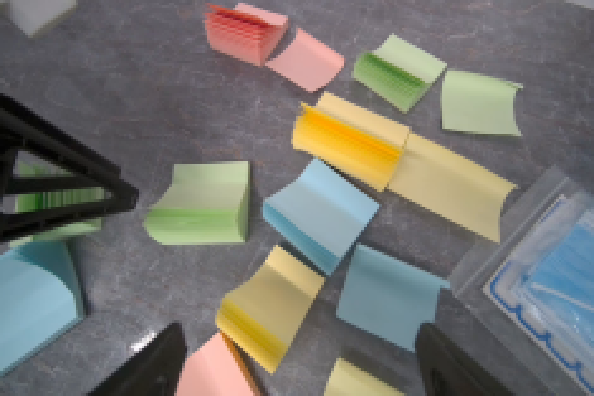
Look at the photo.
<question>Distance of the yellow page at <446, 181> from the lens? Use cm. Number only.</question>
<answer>23.5</answer>
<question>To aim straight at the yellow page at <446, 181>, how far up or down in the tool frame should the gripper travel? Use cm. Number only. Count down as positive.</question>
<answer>-0.1</answer>
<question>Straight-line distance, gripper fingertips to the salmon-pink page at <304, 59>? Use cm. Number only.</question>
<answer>30.7</answer>
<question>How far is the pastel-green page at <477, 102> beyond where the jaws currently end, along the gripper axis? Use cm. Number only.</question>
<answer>22.6</answer>
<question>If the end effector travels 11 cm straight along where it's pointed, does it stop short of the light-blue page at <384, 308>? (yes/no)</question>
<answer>No.</answer>
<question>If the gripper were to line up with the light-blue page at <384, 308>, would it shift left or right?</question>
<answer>right</answer>
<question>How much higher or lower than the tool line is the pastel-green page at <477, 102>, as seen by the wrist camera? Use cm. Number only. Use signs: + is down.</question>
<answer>-6.3</answer>
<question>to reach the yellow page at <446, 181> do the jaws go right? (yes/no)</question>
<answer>Yes.</answer>
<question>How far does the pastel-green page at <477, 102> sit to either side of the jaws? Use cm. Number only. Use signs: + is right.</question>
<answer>20.0</answer>
